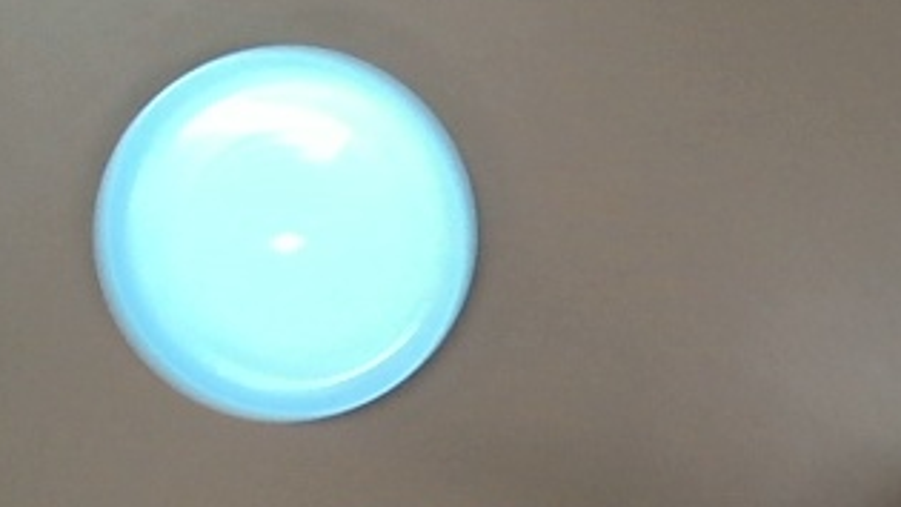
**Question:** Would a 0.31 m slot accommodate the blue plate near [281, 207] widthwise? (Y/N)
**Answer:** Y

